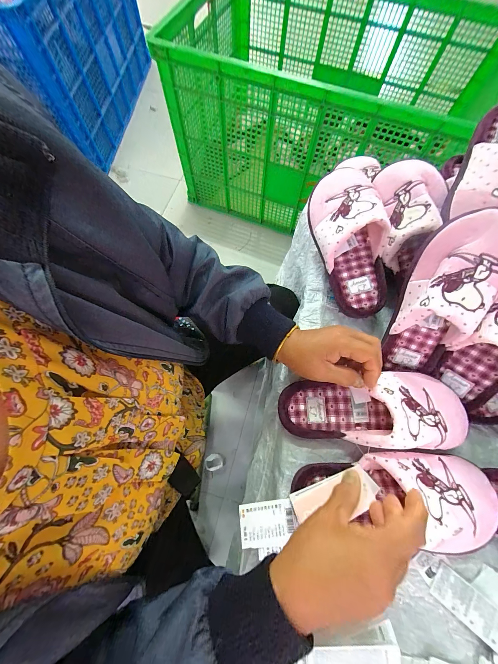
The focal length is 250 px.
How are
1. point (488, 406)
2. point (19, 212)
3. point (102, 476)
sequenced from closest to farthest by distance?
point (19, 212) < point (102, 476) < point (488, 406)

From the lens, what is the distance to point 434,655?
28.4cm

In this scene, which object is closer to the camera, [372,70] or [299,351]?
[299,351]

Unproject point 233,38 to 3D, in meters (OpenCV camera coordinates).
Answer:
(-0.061, -1.171, 1.014)

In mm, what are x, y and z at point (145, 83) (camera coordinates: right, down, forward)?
(-519, -1244, 1272)

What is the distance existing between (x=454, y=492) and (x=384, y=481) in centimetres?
7.3

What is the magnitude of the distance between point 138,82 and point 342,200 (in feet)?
5.020

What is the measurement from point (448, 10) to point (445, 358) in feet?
4.009

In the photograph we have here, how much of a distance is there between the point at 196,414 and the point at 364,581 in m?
0.244

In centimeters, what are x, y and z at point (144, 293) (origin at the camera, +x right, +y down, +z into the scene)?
(-9.8, -3.6, 24.0)

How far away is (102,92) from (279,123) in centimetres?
79.0

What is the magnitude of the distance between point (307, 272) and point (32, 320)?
402 millimetres

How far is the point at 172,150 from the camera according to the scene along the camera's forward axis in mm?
1437

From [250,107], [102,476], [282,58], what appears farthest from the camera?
[282,58]

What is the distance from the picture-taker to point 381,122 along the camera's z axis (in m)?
0.655

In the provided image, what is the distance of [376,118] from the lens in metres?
0.652

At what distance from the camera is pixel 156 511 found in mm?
253

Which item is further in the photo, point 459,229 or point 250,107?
point 250,107

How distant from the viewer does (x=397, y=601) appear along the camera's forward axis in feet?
0.994

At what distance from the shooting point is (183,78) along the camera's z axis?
0.709 m

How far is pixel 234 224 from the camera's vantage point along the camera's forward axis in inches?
43.25

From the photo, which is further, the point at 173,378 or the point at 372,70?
the point at 372,70

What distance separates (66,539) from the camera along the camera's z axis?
0.173 m
